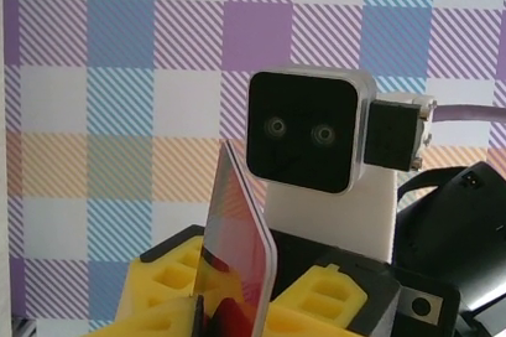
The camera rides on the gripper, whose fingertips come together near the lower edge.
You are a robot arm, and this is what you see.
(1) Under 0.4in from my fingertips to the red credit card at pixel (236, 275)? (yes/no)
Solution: no
